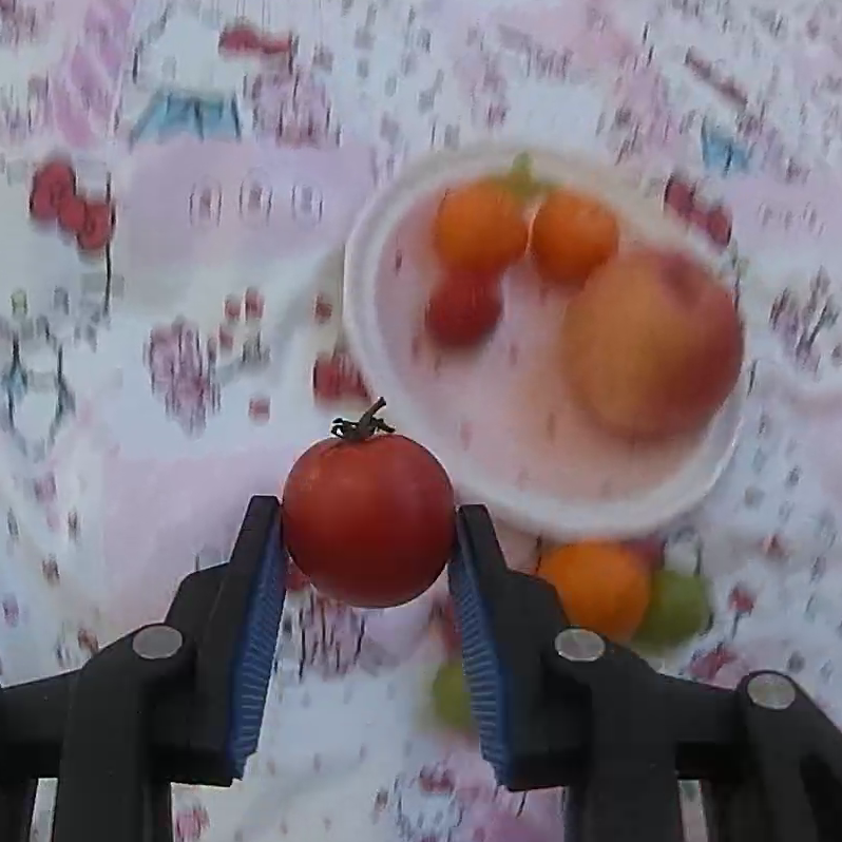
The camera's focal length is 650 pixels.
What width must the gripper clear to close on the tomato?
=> About 3.2 cm.
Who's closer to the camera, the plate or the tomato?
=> Pretty sure it's the tomato.
